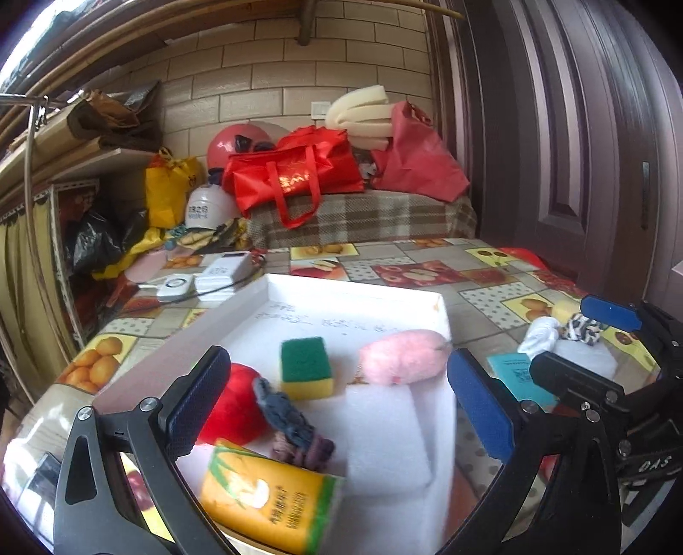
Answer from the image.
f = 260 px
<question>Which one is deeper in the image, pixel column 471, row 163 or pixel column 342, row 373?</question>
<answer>Pixel column 471, row 163</answer>
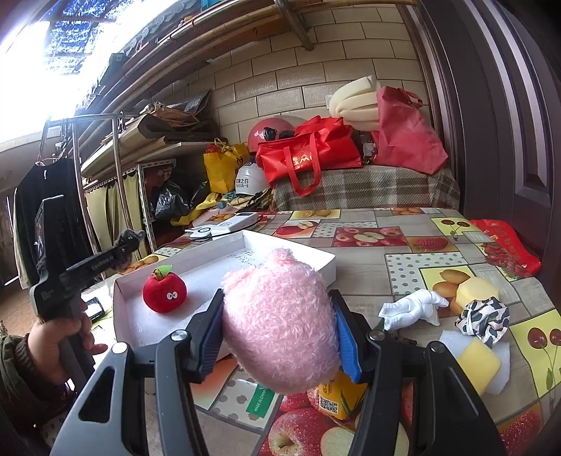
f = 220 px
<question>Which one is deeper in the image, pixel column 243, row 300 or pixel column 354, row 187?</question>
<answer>Pixel column 354, row 187</answer>
